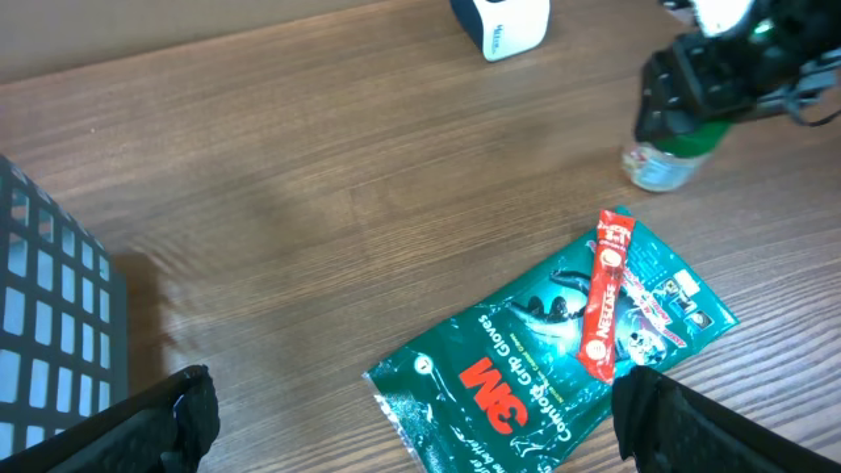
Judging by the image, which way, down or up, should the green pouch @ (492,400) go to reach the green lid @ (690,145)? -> Up.
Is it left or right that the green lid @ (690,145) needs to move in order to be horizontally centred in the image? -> Left.
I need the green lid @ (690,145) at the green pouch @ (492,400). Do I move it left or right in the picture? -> Left.
